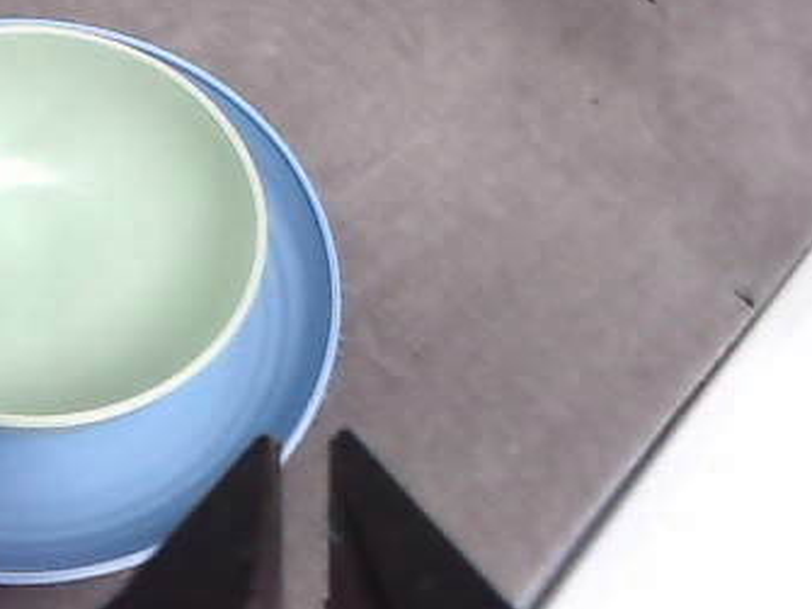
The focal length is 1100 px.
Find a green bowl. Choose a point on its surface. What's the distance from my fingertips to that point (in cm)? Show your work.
Where the fingertips would meet: at (315, 467), depth ~ 12.3 cm
Green bowl: at (27, 212), depth ~ 38.4 cm
Ahead = object depth - fingertip depth = 38.4 - 12.3 = 26.1 cm
Right of the fingertips ~ -9.8 cm
Down from the fingertips ~ -2.6 cm
Distance = sqrt(ahead**2 + right**2 + down**2) = sqrt(26.1**2 + (-9.8)**2 + (-2.6)**2) = 28.0 cm
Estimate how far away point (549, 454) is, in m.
0.396
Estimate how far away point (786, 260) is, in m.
0.474
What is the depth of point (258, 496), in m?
0.105
